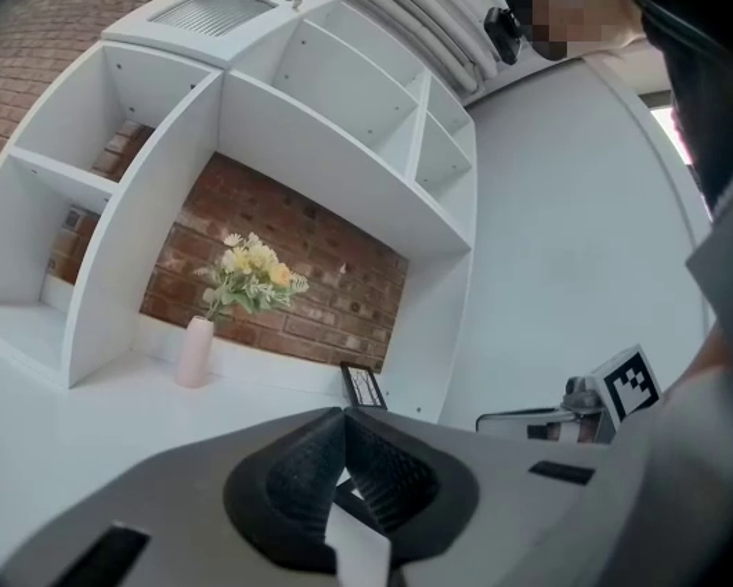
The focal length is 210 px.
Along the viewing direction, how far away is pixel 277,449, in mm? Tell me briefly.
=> The range from the camera to pixel 277,449 is 58 mm.
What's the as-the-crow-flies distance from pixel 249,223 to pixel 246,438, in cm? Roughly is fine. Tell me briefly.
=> The 3D distance between pixel 249,223 and pixel 246,438 comes to 56 cm.
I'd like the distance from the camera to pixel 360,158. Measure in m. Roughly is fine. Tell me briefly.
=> The estimated depth of pixel 360,158 from the camera is 0.36 m.
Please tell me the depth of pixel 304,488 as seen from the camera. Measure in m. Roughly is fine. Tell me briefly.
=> Seen from the camera, pixel 304,488 lies at a depth of 0.06 m.
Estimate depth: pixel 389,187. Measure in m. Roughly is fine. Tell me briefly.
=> Along the camera's viewing axis, pixel 389,187 is 0.43 m out.
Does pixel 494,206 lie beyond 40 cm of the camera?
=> Yep
